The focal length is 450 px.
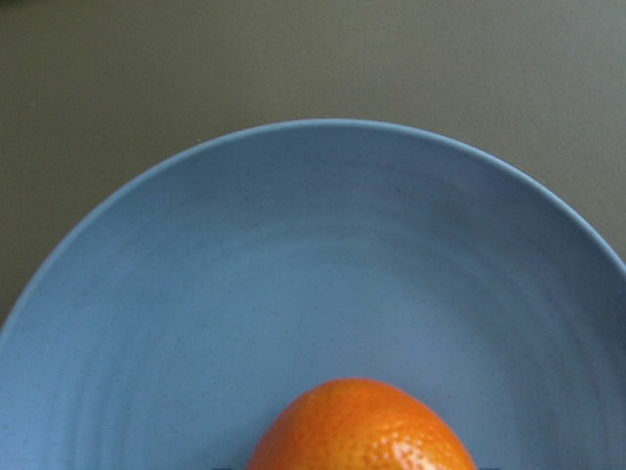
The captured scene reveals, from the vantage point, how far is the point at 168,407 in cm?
16.1

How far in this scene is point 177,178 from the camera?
0.155m

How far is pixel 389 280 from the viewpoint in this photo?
0.167 m

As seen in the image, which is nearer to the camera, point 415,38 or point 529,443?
point 529,443

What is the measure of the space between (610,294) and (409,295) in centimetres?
6.7

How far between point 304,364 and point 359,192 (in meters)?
0.066

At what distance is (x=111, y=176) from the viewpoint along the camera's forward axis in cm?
18.4

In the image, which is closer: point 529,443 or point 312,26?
point 529,443

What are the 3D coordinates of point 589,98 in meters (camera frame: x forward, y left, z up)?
(0.186, -0.114, 0.056)

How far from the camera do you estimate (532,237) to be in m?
0.159

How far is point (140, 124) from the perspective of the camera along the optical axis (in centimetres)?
18.7

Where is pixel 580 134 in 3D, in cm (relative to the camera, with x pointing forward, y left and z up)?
(18.4, -10.9, 4.0)

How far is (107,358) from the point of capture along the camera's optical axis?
0.516ft

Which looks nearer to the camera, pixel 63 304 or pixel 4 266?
pixel 63 304

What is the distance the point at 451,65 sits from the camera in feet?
0.619

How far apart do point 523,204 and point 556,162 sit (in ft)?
0.127

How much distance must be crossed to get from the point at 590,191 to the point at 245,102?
14.5 cm

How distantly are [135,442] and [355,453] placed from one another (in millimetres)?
88

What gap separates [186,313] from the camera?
0.165 m

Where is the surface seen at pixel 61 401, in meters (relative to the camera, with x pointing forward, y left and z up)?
(0.151, 0.085, -0.057)

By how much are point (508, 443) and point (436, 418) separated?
0.047m
